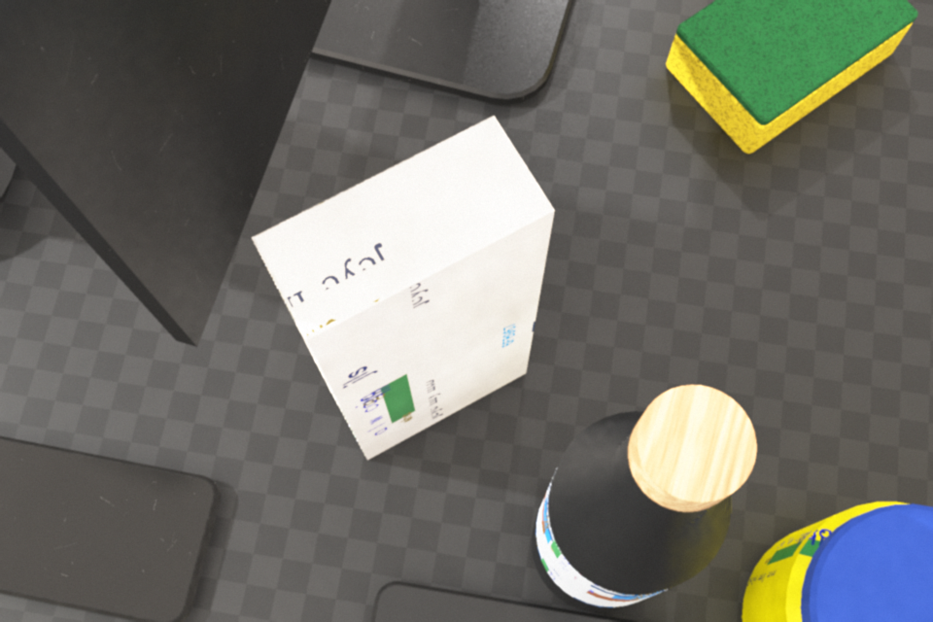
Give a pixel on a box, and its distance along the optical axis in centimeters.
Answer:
[418,283], 32.4 centimeters

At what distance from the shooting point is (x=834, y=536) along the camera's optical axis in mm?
395

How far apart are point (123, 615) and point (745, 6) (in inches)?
16.40

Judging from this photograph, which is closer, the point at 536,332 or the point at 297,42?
the point at 297,42

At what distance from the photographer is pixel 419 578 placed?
1.582ft

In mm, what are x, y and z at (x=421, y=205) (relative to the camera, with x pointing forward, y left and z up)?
(330, 14, 33)

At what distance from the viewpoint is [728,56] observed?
52.6 cm

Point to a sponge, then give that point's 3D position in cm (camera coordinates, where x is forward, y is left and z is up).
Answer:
[780,57], at (52.6, -15.6, 12.5)

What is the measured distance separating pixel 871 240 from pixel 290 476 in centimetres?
31.0

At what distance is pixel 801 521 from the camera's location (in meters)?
0.489

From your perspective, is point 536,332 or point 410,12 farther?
point 410,12

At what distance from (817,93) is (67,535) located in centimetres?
41.9

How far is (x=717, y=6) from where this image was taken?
53.5 cm

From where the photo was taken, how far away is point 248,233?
1.762 feet

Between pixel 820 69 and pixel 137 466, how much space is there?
38.0 centimetres

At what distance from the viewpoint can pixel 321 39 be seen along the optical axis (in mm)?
562

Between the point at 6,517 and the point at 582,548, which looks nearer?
the point at 582,548

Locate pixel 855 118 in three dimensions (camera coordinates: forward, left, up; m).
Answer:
(0.556, -0.204, 0.101)

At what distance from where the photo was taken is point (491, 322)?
0.403 metres
